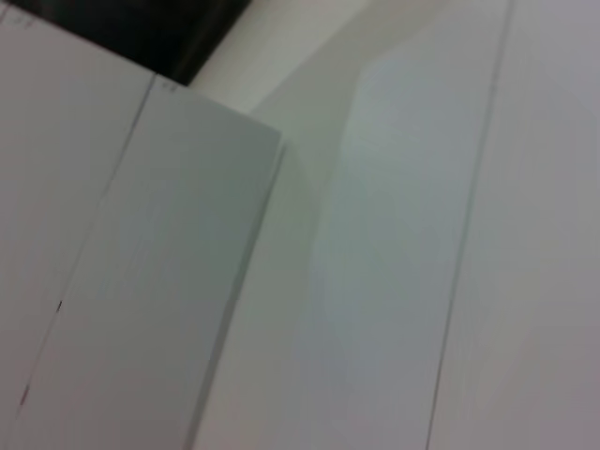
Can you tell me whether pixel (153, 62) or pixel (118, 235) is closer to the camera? pixel (118, 235)
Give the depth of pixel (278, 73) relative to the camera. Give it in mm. 1415
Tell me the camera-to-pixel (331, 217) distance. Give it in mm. 922
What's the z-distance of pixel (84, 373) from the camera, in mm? 1073
